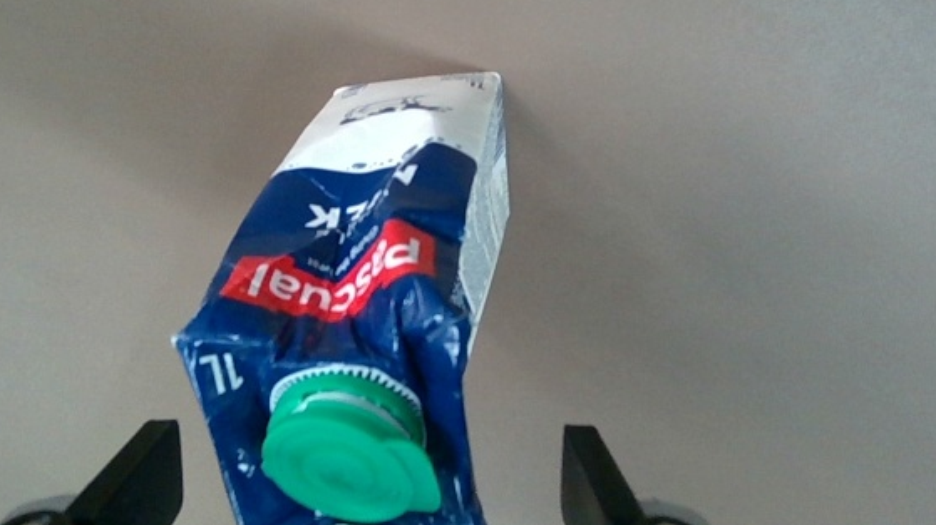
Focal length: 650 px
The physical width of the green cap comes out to 31 mm.
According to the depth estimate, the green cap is 117 mm from the camera.
